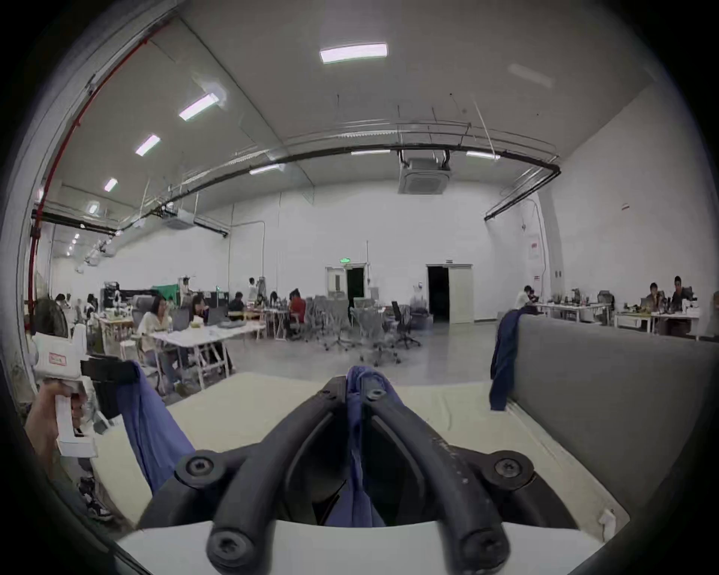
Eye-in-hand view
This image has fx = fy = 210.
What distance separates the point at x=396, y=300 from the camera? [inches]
286.0 inches.

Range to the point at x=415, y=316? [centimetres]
596.7 centimetres.

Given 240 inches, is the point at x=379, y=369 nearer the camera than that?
Yes.

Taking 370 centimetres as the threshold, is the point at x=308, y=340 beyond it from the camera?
Yes.

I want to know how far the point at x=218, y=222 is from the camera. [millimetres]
8162 millimetres.

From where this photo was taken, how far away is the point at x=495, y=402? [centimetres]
91.6 centimetres.

